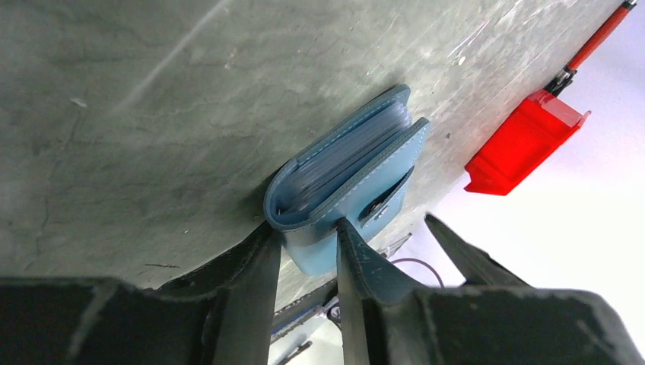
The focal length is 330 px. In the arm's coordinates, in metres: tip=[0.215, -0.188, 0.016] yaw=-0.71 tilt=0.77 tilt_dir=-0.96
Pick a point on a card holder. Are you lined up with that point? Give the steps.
Card holder: at (361, 197)
Going straight down, the gripper lands at: (308, 223)
Gap right in the image ≈ 0.021 m
Gap up in the image ≈ 0.014 m
Image right, in the arm's axes = (cos(yaw), sin(yaw)) = (cos(-0.71), sin(-0.71)) = (0.758, -0.652)
Image up, in the arm's axes = (-sin(yaw), cos(yaw)) = (0.652, 0.758)
Move = gap right × image right + gap up × image up = 0.021 × (0.758, -0.652) + 0.014 × (0.652, 0.758) = (0.025, -0.003) m
Goal = tip + move = (0.215, -0.188) + (0.025, -0.003) = (0.240, -0.191) m
Length of the move = √(0.025² + (-0.003)²) = 0.025 m
Lined up (within 0.02 m)? 0.025 ≥ 0.02, so no
